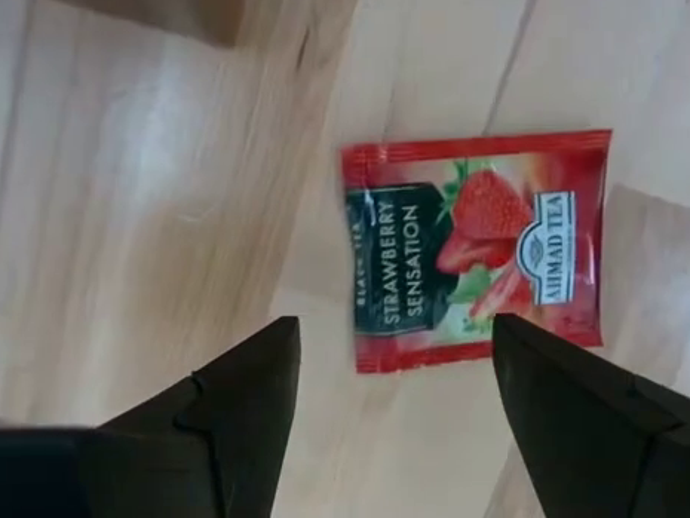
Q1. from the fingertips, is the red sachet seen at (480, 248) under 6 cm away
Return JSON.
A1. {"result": true}

